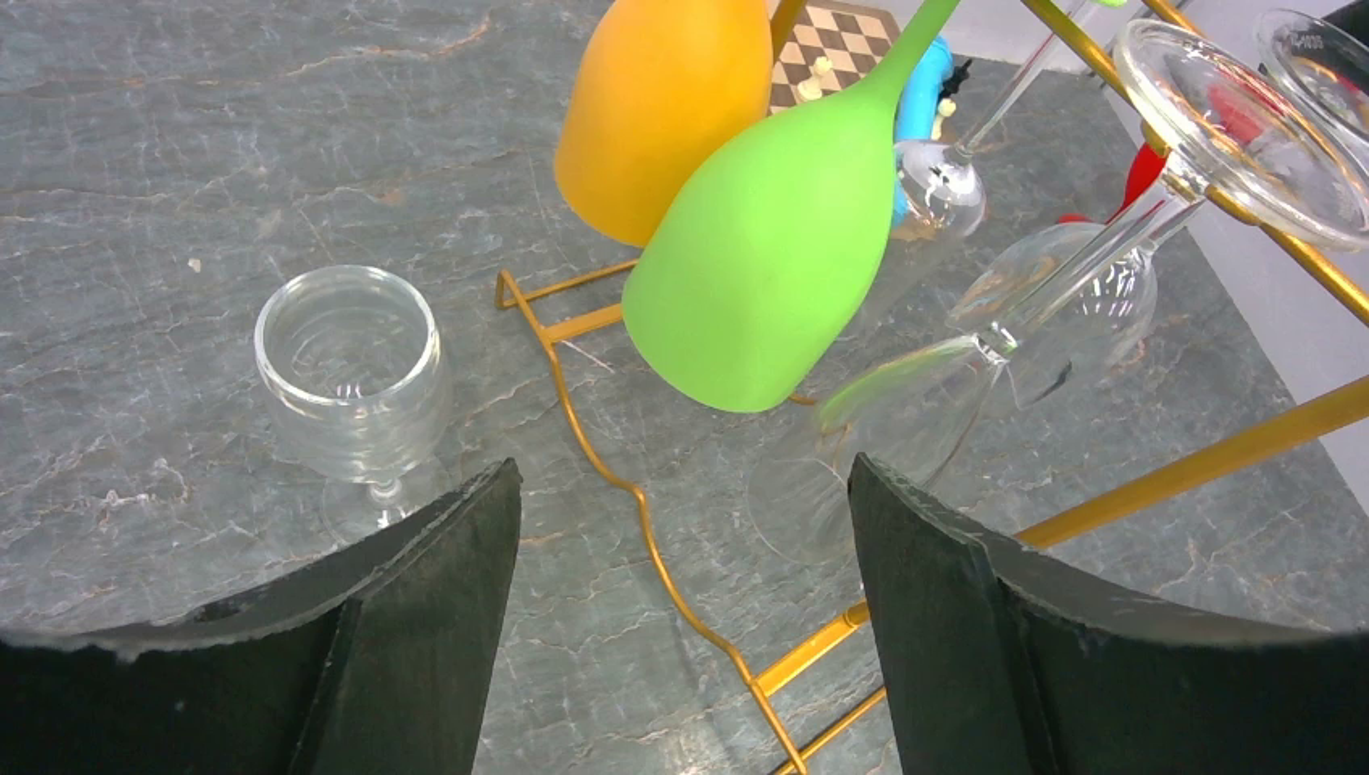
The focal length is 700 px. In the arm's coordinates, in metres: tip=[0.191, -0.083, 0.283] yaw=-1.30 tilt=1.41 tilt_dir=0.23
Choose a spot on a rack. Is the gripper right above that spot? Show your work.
Rack: at (1327, 412)
Going straight down, the gripper lands at: (540, 668)
Offset right in the picture: about 0.184 m
Offset up in the picture: about 0.034 m
Picture right, in the arm's axes = (cos(yaw), sin(yaw)) = (cos(-1.30), sin(-1.30)) = (0.267, -0.964)
Picture up, in the arm's axes = (-sin(yaw), cos(yaw)) = (0.964, 0.267)
Move = offset right * picture right + offset up * picture up = 0.184 * (0.267, -0.964) + 0.034 * (0.964, 0.267) = (0.082, -0.168) m
Goal = tip + move = (0.191, -0.083) + (0.082, -0.168) = (0.273, -0.251) m
Distance to move = sqrt(0.082^2 + (-0.168)^2) = 0.187 m
Lined up (within 0.02 m)? 0.187 >= 0.02, so no
